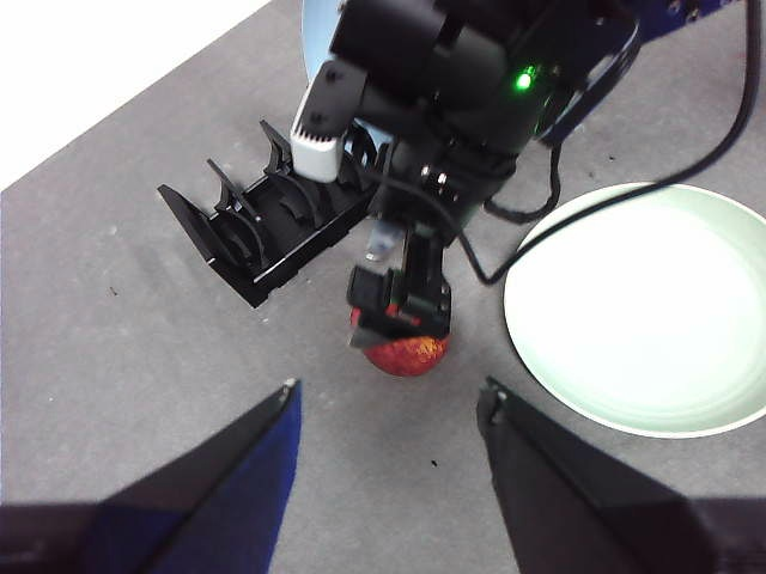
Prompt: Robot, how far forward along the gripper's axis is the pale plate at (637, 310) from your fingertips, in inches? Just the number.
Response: 10.2

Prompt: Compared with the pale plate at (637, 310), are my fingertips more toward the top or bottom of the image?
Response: bottom

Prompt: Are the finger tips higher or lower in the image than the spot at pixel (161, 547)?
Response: higher

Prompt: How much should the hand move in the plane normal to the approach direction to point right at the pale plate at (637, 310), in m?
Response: right by 0.182, then down by 0.086

